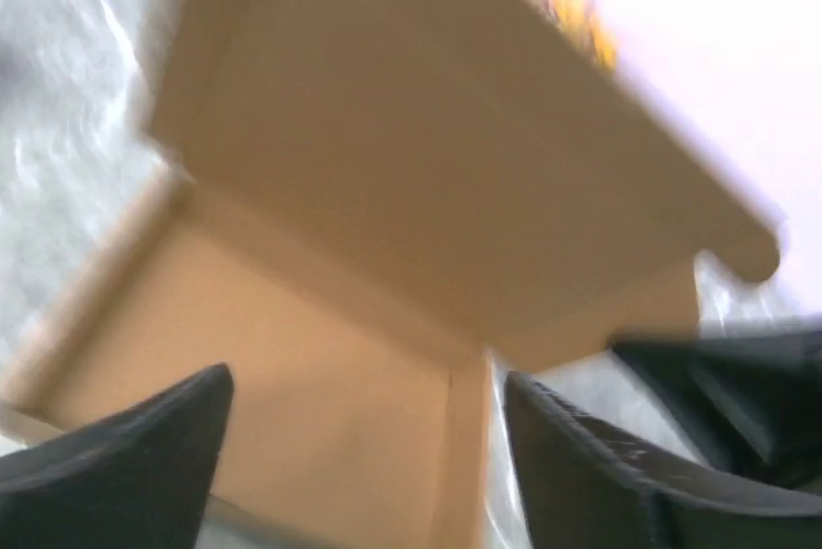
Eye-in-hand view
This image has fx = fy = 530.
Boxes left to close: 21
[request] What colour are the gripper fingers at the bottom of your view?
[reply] Black or dark grey
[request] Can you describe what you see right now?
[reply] A blurry close-up shows an open, empty brown cardboard box on a grey mottled surface, with dark gripper fingers reaching in from the bottom and another dark object at the right.
[request] how much distance between gripper fingers and the paper box at (x=322, y=438)
(in centimetres)
[reply] 13 cm
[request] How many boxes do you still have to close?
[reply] There are 21 boxes left to close.
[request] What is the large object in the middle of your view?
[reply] It is an open cardboard box with its lid raised.
